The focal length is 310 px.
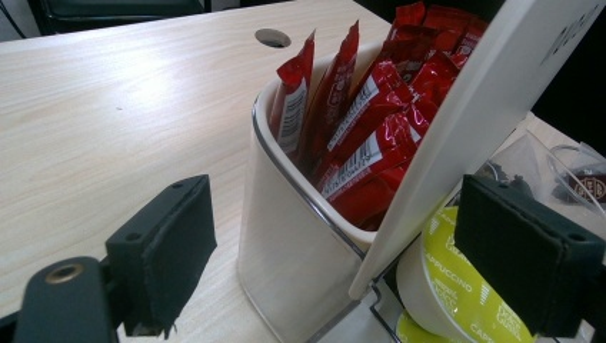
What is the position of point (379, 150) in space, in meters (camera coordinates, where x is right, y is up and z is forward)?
(0.024, 0.007, 0.099)

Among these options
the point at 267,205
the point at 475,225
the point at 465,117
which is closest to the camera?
the point at 465,117

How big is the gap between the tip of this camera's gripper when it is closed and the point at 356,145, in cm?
2.3

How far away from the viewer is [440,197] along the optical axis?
84mm

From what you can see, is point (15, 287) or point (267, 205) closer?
point (267, 205)

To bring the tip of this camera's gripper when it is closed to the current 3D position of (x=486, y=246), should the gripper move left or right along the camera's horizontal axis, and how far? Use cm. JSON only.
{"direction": "right", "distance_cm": 3.6}

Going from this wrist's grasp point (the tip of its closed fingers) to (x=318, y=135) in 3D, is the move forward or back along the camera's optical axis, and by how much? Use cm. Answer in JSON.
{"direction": "forward", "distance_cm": 2.3}

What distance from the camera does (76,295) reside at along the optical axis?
0.174ft

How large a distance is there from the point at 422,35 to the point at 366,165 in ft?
0.27

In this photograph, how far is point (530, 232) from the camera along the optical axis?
0.06 meters

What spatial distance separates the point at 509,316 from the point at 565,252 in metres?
0.07

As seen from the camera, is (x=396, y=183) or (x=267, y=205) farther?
(x=267, y=205)

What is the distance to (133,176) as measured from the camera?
234 millimetres

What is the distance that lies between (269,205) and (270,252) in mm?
28

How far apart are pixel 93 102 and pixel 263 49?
8.00 inches

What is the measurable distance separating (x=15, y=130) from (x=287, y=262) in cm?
24.9

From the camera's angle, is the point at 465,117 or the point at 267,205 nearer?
the point at 465,117

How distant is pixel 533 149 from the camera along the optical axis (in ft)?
0.63

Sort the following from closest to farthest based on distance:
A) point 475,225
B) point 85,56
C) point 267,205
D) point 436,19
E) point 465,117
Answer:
point 465,117
point 475,225
point 267,205
point 436,19
point 85,56

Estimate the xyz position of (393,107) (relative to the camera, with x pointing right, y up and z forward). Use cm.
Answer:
(3.2, 2.2, 10.8)

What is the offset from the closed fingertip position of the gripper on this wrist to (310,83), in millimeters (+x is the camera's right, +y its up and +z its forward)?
(-6, 44, 14)

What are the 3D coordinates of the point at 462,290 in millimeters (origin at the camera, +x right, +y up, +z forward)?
(55, -41, 106)

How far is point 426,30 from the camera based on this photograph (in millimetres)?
143

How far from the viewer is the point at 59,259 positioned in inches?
7.33

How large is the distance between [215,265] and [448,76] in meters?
0.18

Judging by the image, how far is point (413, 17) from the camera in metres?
0.15

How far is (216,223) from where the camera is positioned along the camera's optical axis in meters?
0.23
